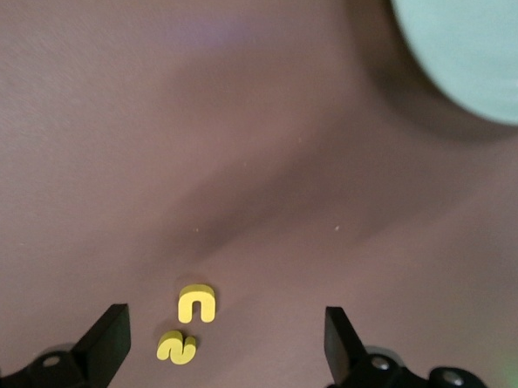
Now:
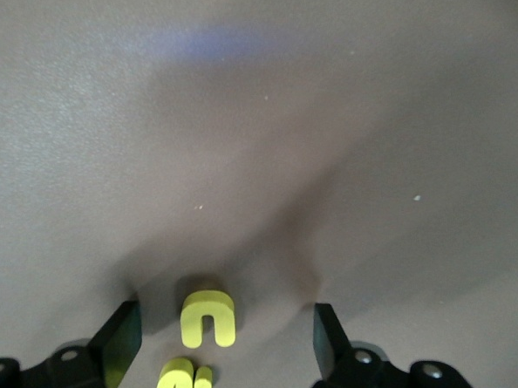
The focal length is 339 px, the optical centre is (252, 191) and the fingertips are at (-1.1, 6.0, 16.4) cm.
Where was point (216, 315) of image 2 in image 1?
[203, 301]
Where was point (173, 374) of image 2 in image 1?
[170, 341]
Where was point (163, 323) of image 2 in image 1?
[161, 307]
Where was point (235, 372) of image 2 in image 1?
[213, 340]
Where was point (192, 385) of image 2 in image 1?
[182, 349]
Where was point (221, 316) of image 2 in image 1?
[206, 301]
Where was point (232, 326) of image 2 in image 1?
[213, 308]
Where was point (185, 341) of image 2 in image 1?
[180, 318]
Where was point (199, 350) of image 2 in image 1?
[189, 324]
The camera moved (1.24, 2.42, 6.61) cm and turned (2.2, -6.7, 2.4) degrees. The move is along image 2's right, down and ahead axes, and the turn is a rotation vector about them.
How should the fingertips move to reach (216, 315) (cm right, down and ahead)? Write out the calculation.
In image 1: (203, 301)
Lens distortion: small
Corrected for the turn = (203, 301) rotated by (-2.2, 6.7, -2.4) degrees = (248, 316)
Disparity in x = 248 - 216 = 32 px
Pixels from centre = 248 - 252 = -4 px
Depth = (focal length * move right - pixels from centre * move ahead) / disparity = (339 * 1.24 - (-4) * 6.61) / 32 = (420.36 - (-26.44)) / 32 = 446.8 / 32 = 14.0 cm
Right of the camera = (x - centre x) * depth / focal length = (216 - 252) * 14.0 / 339 = -1.5 cm
Down from the camera = (y - centre y) * depth / focal length = (315 - 191) * 14.0 / 339 = 5.1 cm
From the fingertips = (right, down, depth) - fingertips = (-1.5, 5.1, 14.0) - (-1.1, 6.0, 16.4) = (-0.4, -0.9, -2.4) cm
Between the fingers? maybe
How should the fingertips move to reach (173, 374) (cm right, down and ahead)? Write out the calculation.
In image 1: (170, 341)
Lens distortion: small
Corrected for the turn = (170, 341) rotated by (-2.2, 6.7, -2.4) degrees = (216, 356)
Disparity in x = 216 - 173 = 43 px
Pixels from centre = 216 - 252 = -36 px
Depth = (focal length * move right - pixels from centre * move ahead) / disparity = (339 * 1.24 - (-36) * 6.61) / 43 = (420.36 - (-237.96)) / 43 = 658.32 / 43 = 15.3 cm
Right of the camera = (x - centre x) * depth / focal length = (173 - 252) * 15.3 / 339 = -3.6 cm
Down from the camera = (y - centre y) * depth / focal length = (374 - 191) * 15.3 / 339 = 8.3 cm
From the fingertips = (right, down, depth) - fingertips = (-3.6, 8.3, 15.3) - (-1.1, 6.0, 16.4) = (-2.5, 2.3, -1.1) cm
Between the fingers? no
